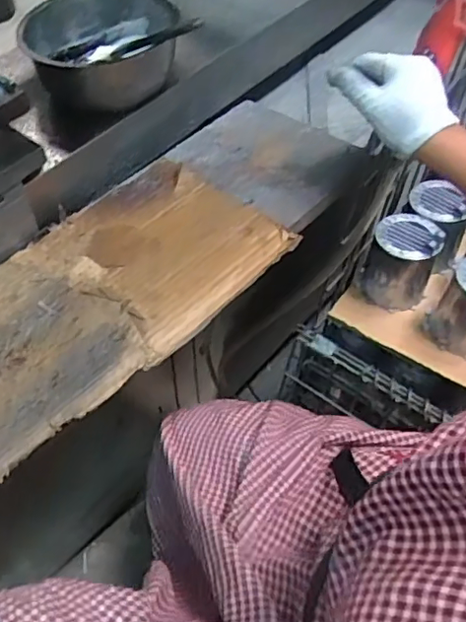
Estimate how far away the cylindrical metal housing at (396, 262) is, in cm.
80.2
